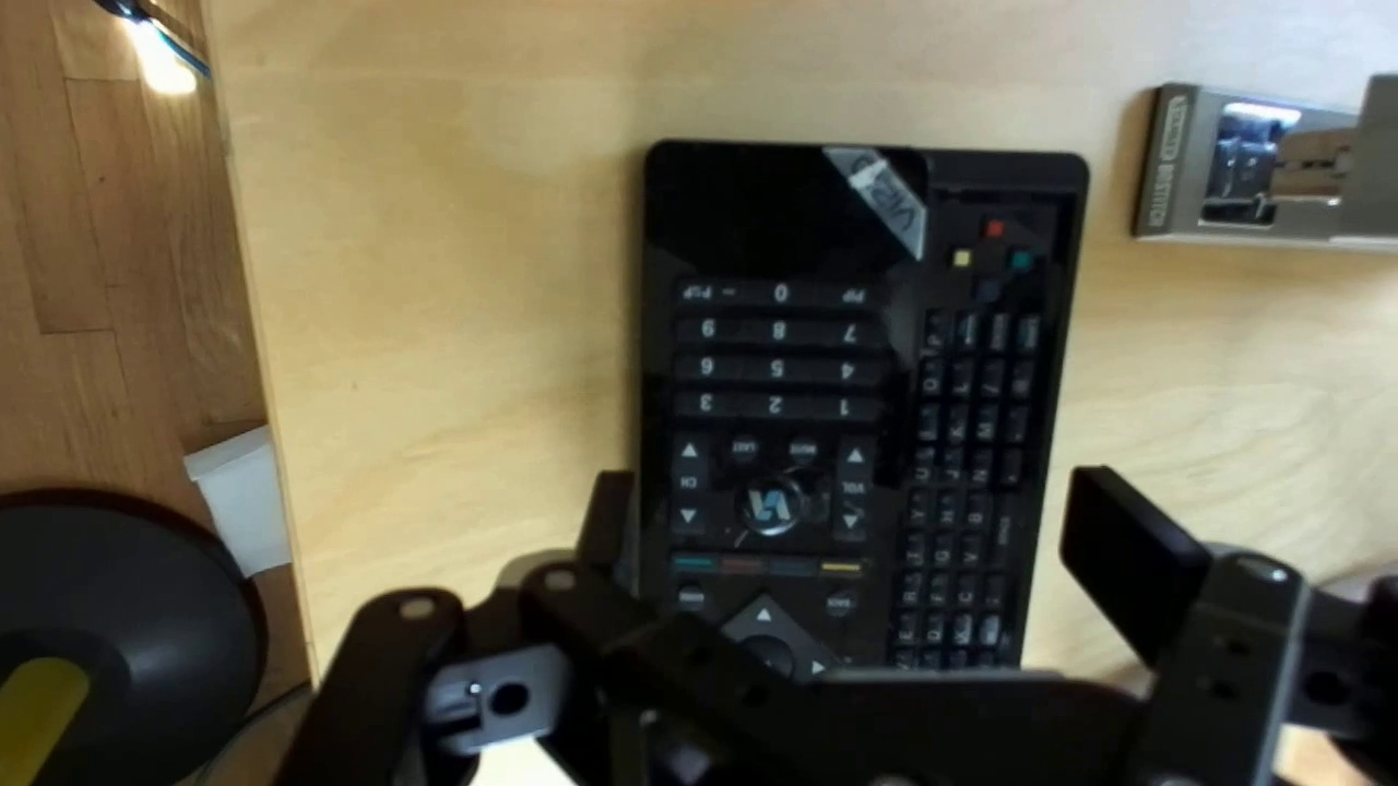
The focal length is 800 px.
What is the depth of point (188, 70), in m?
0.74
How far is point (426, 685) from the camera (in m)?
0.09
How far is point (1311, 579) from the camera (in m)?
0.28
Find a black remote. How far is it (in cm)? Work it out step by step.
Location: (856, 274)
Edges: (642, 406), (1051, 418)
Apparent size = √((1051 - 642)² + (418 - 406)²) = 409 px
Real size ≈ 8.5 cm
Distance from the camera = focal length · real size / apparent size = 800 · 8.5 / 409 = 16.6 cm
